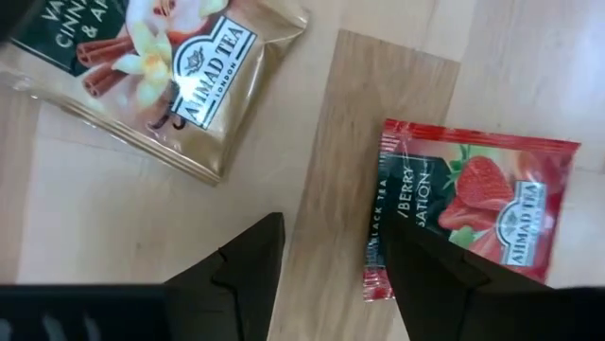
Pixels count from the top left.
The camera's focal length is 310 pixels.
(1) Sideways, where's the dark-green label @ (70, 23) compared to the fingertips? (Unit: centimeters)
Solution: 7 cm left
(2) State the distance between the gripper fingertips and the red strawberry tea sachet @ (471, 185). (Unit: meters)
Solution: 0.05 m
